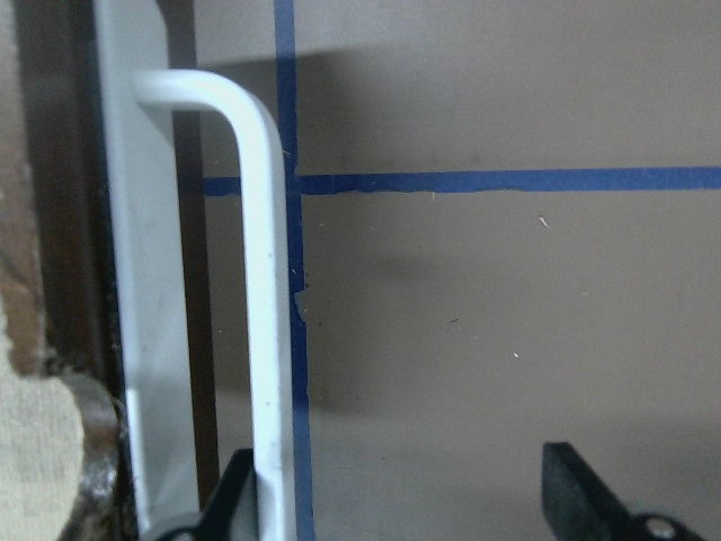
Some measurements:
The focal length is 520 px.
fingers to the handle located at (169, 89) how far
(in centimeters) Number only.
12.2
